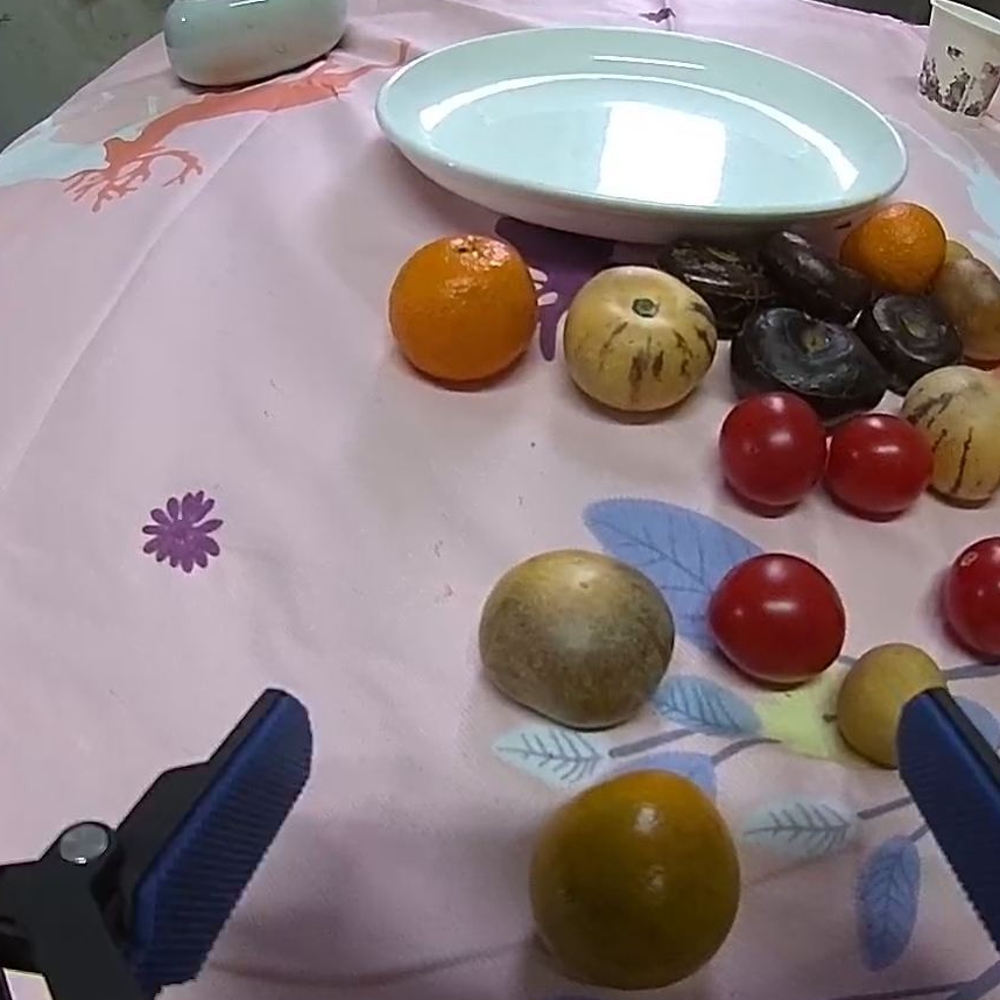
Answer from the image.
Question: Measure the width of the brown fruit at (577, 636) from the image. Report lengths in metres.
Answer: about 0.040 metres

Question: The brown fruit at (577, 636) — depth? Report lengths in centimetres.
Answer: about 14.0 centimetres

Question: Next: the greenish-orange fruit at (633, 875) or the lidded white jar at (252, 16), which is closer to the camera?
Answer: the greenish-orange fruit

